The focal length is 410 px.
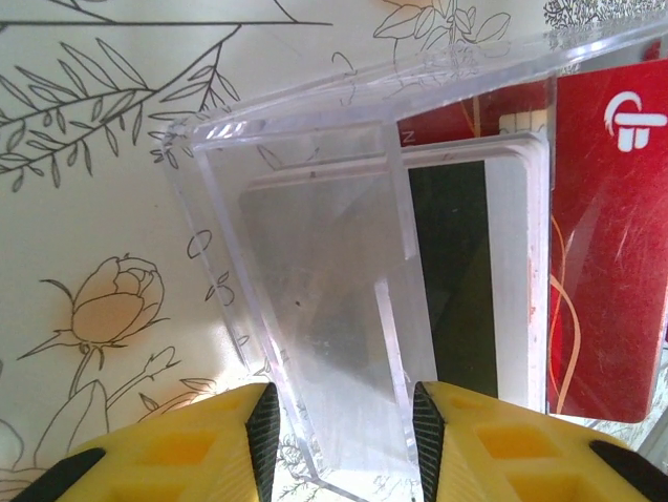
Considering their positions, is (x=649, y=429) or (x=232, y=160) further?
(x=649, y=429)

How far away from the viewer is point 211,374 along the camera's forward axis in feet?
0.33

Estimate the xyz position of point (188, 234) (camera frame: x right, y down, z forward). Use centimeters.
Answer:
(-3.1, -0.4, 8.8)

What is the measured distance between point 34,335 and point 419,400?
0.07 metres

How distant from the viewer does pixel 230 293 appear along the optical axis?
3.84 inches

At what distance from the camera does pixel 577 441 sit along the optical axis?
0.06 metres

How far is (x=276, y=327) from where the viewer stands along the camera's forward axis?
105 millimetres

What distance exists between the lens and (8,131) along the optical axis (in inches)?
2.61

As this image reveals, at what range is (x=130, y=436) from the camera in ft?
0.22

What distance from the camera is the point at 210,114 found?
3.36 inches

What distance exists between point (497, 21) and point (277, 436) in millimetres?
144

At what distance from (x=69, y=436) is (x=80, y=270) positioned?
0.114 feet

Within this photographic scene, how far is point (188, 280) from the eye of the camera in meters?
0.09

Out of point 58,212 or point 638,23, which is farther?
point 638,23

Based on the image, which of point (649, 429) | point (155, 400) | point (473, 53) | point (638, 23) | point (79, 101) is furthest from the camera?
point (649, 429)

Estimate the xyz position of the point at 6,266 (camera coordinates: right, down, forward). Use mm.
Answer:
(-56, 3, 70)
